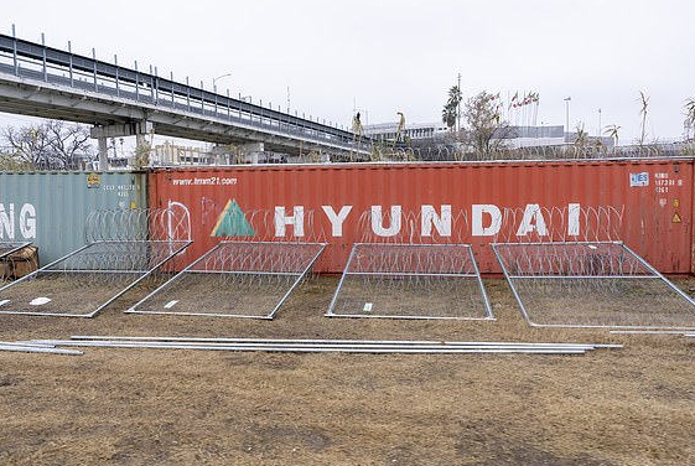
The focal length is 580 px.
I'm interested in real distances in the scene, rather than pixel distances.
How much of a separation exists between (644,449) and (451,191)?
848 centimetres

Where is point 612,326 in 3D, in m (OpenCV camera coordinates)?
(3.67, 1.30, 8.14)

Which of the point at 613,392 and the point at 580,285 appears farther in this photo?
the point at 580,285

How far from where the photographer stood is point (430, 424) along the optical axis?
4.77 m

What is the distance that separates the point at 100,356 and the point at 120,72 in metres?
30.3

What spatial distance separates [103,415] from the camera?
4941mm

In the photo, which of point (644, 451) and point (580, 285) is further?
point (580, 285)

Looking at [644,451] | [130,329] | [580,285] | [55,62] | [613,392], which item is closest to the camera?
[644,451]

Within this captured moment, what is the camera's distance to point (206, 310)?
9.71 meters

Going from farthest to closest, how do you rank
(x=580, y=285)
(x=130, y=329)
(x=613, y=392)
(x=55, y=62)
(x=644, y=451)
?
(x=55, y=62) → (x=580, y=285) → (x=130, y=329) → (x=613, y=392) → (x=644, y=451)

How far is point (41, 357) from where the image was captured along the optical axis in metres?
6.81

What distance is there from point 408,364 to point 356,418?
1713mm

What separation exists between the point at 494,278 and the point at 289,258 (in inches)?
173

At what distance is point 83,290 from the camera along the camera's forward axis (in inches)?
455

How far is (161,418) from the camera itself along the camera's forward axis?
4.88 m

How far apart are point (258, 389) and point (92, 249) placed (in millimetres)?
9169

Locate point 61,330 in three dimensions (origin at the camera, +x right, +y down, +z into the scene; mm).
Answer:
(-4193, 1425, 8349)

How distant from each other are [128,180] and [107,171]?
0.52 m

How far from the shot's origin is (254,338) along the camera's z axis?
25.6 ft

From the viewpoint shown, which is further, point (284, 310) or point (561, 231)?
point (561, 231)

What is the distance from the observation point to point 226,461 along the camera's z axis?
4062 millimetres

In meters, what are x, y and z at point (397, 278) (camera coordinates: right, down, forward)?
(1.05, 0.96, 12.33)

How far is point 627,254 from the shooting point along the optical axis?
38.1 ft
